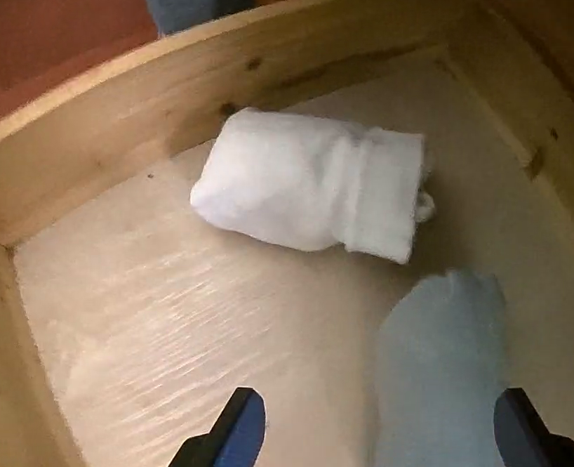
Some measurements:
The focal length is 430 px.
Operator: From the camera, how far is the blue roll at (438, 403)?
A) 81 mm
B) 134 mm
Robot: B
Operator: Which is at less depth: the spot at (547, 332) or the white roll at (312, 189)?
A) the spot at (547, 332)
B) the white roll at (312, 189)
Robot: B
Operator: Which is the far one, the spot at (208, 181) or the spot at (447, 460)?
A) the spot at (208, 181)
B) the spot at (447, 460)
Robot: A
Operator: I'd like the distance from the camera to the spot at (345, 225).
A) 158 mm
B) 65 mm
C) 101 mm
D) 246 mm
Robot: A
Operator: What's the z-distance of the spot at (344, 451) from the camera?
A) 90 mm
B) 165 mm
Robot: B
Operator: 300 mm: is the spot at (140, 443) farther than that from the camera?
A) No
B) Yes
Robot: A
